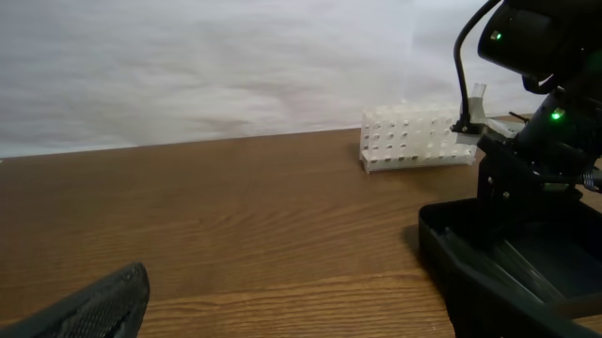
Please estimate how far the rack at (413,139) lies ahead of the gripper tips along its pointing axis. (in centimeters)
38.4 centimeters.
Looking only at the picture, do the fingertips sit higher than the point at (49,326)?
Yes.
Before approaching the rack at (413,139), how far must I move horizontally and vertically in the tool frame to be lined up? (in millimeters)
Right by 160 millimeters; down by 95 millimeters.
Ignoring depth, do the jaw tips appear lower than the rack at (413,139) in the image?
Yes.
